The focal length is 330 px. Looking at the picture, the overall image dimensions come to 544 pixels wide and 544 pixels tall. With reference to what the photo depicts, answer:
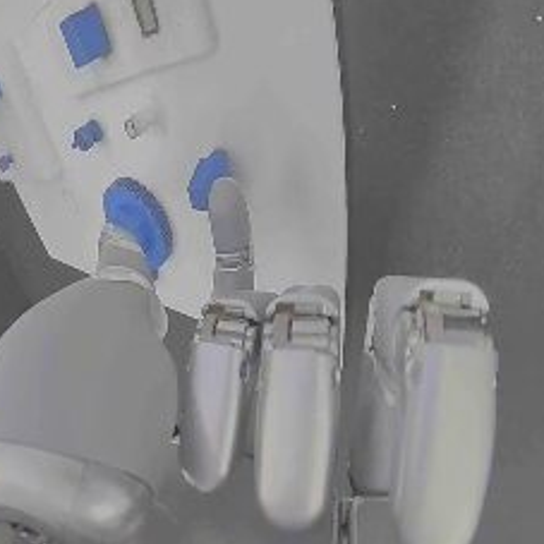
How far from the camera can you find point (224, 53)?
0.407 feet

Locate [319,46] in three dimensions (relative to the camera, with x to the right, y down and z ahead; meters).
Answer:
(0.020, -0.063, 0.109)

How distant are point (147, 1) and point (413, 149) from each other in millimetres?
115

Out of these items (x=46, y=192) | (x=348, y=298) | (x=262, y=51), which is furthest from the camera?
(x=46, y=192)

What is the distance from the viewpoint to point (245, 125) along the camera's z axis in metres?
0.141

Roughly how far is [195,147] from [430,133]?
10.9 cm

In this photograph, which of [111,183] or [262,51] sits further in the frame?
[111,183]

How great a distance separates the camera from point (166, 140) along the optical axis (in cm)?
16.5

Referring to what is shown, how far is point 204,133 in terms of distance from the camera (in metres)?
0.152

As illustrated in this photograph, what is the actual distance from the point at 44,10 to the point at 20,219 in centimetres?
33.8

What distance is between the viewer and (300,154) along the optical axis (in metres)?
0.138

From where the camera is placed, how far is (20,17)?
150mm

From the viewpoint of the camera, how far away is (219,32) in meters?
0.119

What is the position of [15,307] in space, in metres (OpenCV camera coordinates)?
(-0.920, 0.116, 0.935)

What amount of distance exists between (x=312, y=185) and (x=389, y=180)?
33mm

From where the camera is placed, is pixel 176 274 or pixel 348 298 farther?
pixel 176 274

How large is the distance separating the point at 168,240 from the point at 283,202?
0.298ft

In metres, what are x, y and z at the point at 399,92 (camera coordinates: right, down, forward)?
(0.048, -0.049, 0.110)

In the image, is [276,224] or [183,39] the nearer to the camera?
[183,39]

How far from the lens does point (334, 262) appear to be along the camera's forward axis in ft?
0.530

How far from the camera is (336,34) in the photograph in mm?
108

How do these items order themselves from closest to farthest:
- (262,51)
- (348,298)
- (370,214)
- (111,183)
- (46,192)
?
(262,51), (370,214), (348,298), (111,183), (46,192)
